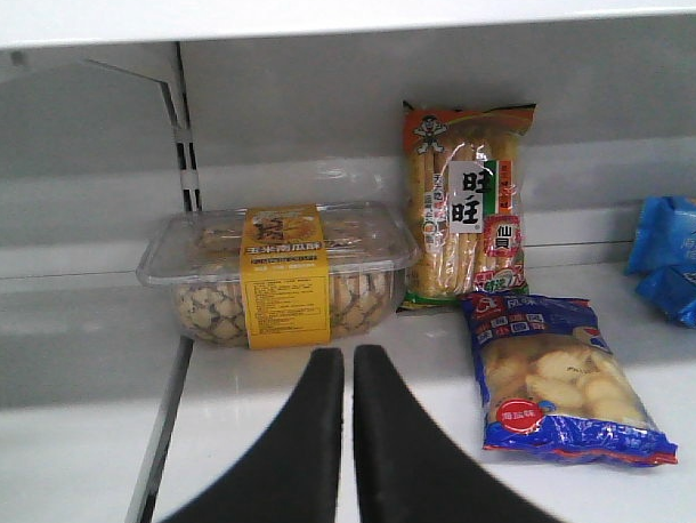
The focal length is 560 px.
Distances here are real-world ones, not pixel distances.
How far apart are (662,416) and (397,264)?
8.93 inches

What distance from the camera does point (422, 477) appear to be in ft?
0.236

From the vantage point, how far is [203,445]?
406 mm

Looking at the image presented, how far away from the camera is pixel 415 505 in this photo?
6.5 cm

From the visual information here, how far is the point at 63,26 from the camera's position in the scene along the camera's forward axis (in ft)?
0.621

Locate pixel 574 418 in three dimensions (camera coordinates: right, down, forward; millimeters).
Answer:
(148, 102, 374)

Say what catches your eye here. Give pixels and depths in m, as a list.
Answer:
- tall orange packet (469, 203): 0.551 m
- blue snack bag (555, 376): 0.414 m

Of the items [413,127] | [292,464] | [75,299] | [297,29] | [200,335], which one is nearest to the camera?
[292,464]

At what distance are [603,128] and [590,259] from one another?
154 mm

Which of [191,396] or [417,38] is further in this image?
[417,38]

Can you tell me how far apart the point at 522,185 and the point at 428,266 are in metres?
0.125

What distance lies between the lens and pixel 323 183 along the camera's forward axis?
1.966 ft

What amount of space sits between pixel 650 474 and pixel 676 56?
42.0cm

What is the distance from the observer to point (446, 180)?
0.547 meters

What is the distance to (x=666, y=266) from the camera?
1.843 feet

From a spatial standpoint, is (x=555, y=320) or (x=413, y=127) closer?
(x=555, y=320)

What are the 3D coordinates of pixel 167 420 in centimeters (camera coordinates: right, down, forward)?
(-14.0, 12.3, 44.1)

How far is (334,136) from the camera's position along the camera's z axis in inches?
22.72
